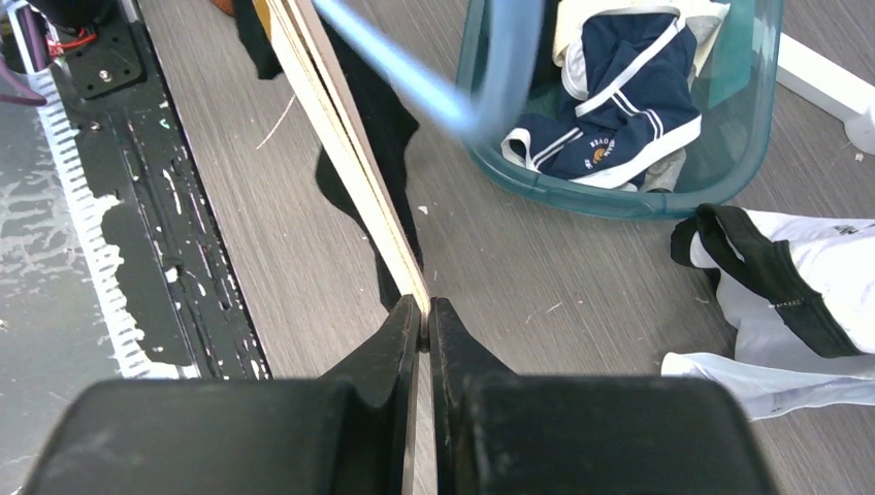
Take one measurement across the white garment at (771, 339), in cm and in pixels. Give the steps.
True size ≈ 13.4 cm
Edges: (765, 417), (783, 214)
Size in pixels = √((783 - 765)² + (417 - 214)²) = 204 px
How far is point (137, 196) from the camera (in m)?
0.44
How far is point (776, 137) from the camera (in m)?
0.43
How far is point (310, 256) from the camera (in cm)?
43.0
